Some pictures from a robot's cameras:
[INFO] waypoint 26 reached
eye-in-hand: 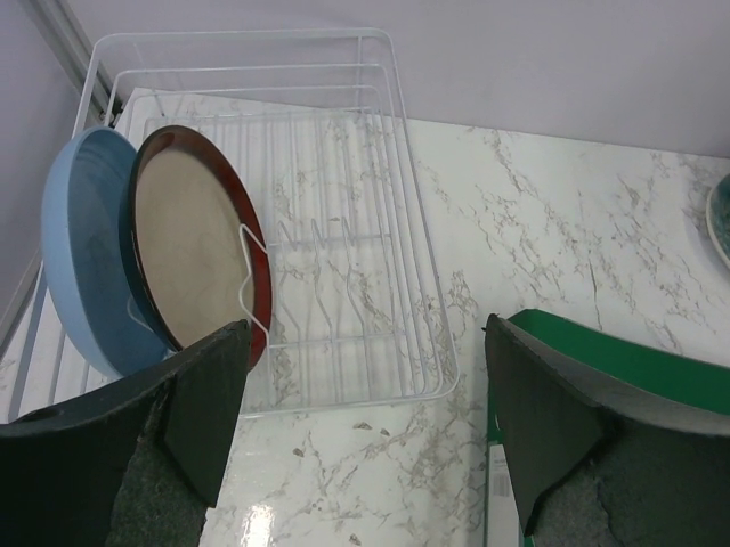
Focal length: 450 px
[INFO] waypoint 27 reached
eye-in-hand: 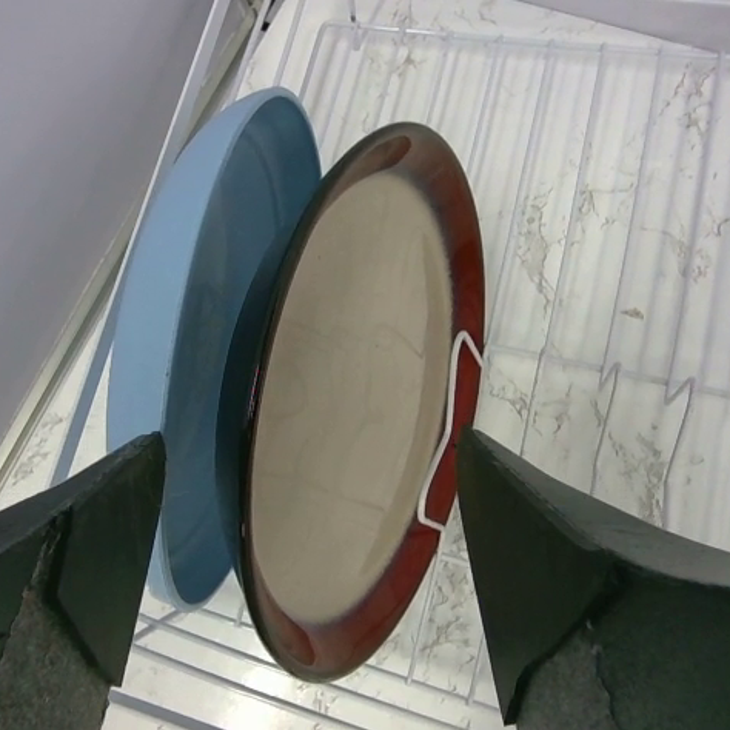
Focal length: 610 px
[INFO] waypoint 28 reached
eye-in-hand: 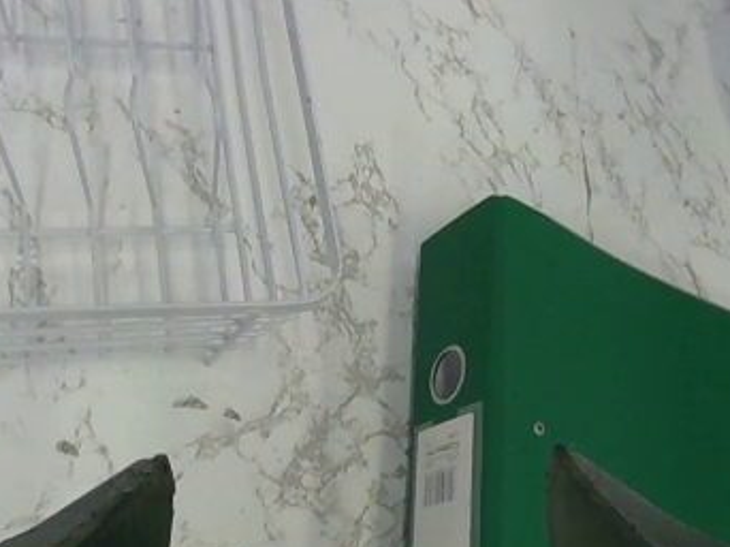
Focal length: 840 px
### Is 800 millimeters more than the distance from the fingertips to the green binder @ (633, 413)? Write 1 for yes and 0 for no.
1

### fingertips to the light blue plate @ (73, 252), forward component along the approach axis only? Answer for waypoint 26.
~98 millimeters

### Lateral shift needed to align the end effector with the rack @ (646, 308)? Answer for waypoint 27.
Right 183 millimeters

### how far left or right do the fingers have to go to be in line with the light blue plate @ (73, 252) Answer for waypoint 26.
Left 176 millimeters

